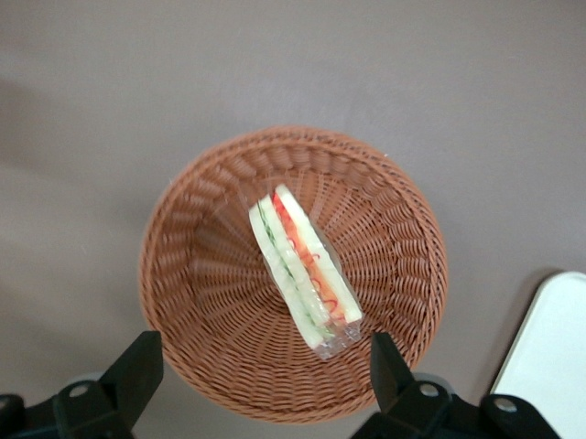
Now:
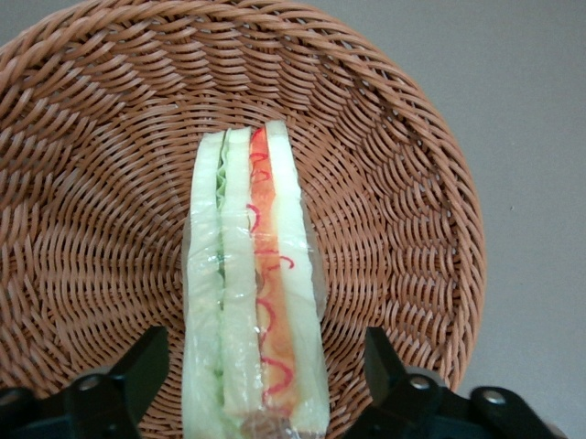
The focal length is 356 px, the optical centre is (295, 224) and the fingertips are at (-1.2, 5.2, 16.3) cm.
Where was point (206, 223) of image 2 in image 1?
[272, 256]
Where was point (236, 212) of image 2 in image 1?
[283, 244]
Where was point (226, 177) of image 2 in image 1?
[270, 229]
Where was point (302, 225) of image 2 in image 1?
[316, 235]
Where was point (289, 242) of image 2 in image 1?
[313, 246]
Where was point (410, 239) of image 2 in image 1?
[401, 234]
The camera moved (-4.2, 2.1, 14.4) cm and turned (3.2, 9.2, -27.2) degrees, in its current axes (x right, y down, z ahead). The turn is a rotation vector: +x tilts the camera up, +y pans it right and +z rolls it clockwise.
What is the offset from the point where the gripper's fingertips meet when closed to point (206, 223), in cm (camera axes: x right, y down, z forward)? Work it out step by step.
Same point in image 1: (272, 256)
Lens distortion: small
With the camera's turn undone = (272, 256) rotated by (-3.2, -9.2, 27.2) degrees = (198, 248)
Shift in y = 248 - 223 = 25 px
Pixels from centre = 248 - 224 = 24 px
Depth = (focal length × move down - pixels from centre × move ahead) / shift = (356 × 2.1 - 24 × 14.4) / 25 = (747.6 - 345.6) / 25 = 402 / 25 = 16.1 cm
Right of the camera = (x - centre x) × depth / focal length = (206 - 295) × 16.1 / 356 = -4.0 cm
Down from the camera = (y - centre y) × depth / focal length = (223 - 224) × 16.1 / 356 = 0.0 cm
From the fingertips = (right, down, depth) - fingertips = (-4.0, 0.0, 16.1) - (-1.2, 5.2, 16.3) = (-2.8, -5.2, -0.2) cm
Between the fingers? no
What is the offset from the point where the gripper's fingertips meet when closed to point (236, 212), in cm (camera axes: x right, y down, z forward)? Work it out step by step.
Same point in image 1: (283, 244)
Lens distortion: small
With the camera's turn undone = (283, 244) rotated by (-3.2, -9.2, 27.2) degrees = (214, 242)
Shift in y = 242 - 212 = 30 px
Pixels from centre = 242 - 224 = 18 px
Depth = (focal length × move down - pixels from centre × move ahead) / shift = (356 × 2.1 - 18 × 14.4) / 30 = (747.6 - 259.2) / 30 = 488.4 / 30 = 16.3 cm
Right of the camera = (x - centre x) × depth / focal length = (236 - 295) × 16.3 / 356 = -2.7 cm
Down from the camera = (y - centre y) × depth / focal length = (212 - 224) × 16.3 / 356 = -0.5 cm
From the fingertips = (right, down, depth) - fingertips = (-2.7, -0.5, 16.3) - (-1.2, 5.2, 16.3) = (-1.5, -5.7, 0.0) cm
Between the fingers? no
